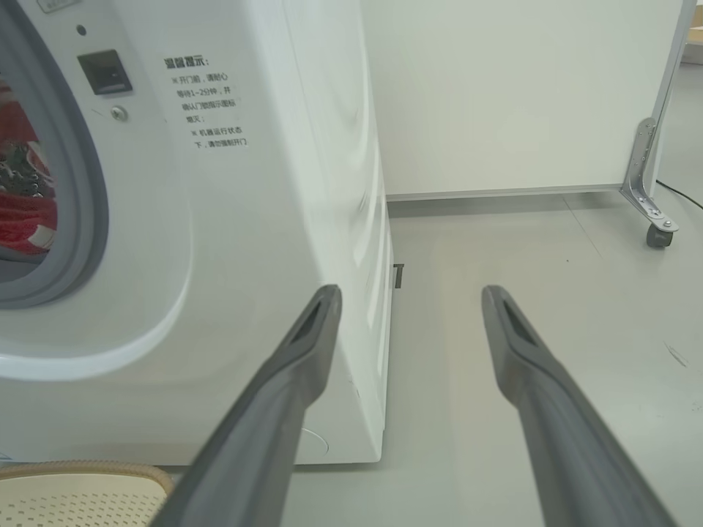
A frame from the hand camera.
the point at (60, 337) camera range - 32.5 cm.
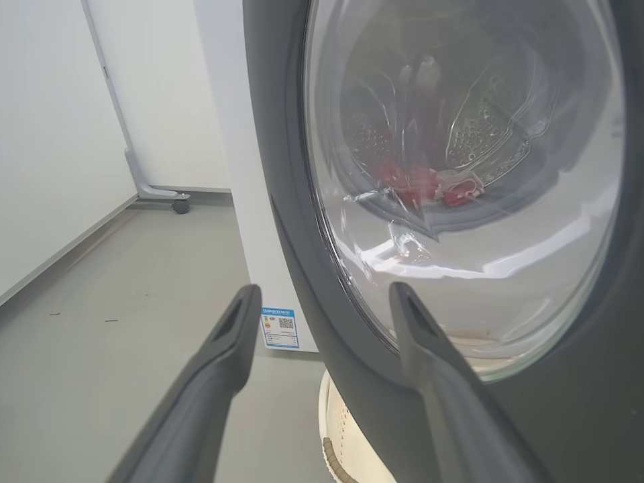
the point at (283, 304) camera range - 52.0 cm.
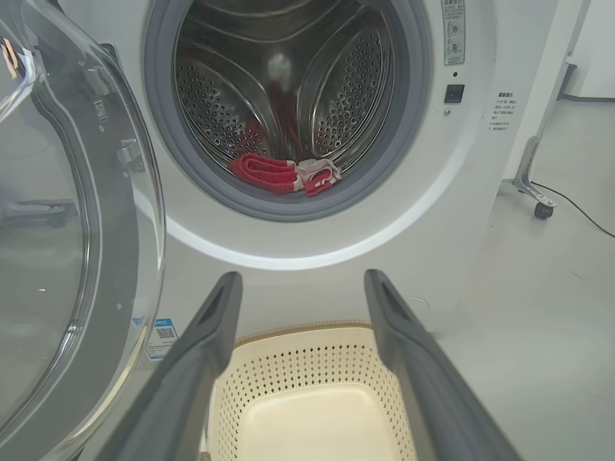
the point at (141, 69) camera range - 28.7 cm.
